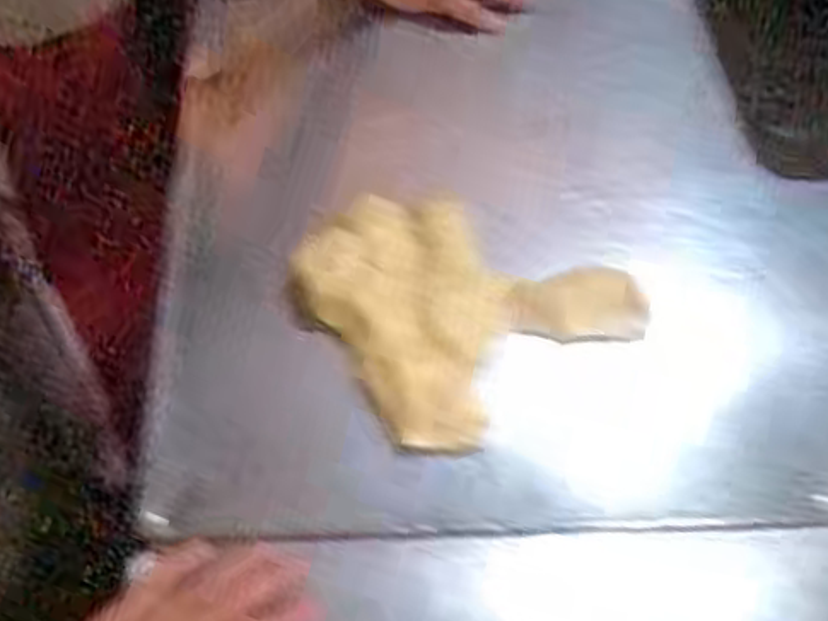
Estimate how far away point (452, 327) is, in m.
0.72
